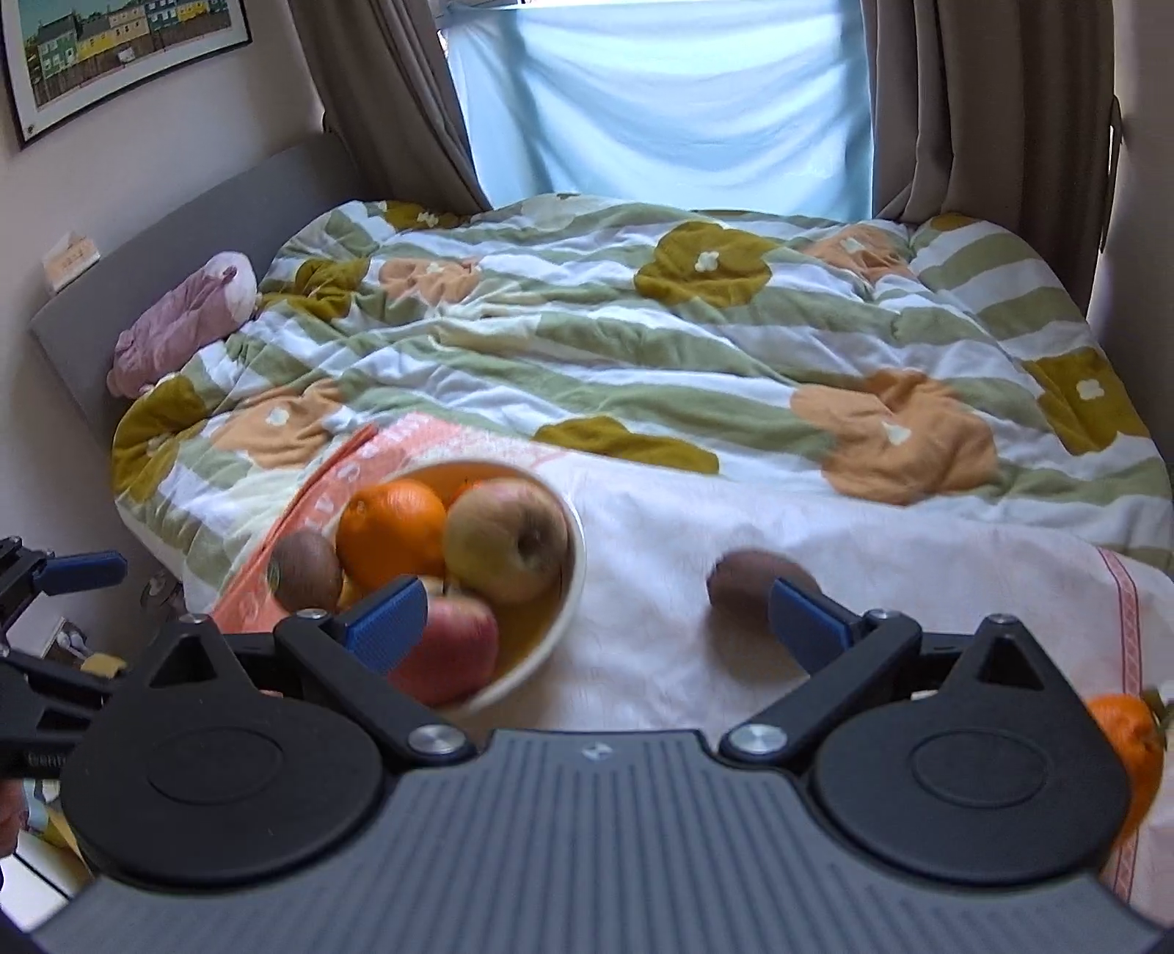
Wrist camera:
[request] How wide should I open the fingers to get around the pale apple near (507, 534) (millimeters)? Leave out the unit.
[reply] 72
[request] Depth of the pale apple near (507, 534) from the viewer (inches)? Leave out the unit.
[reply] 11.4
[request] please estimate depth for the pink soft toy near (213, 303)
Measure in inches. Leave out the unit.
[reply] 35.9
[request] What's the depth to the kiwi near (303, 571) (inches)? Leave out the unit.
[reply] 11.4
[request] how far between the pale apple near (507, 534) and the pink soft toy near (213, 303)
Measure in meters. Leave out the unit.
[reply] 1.038
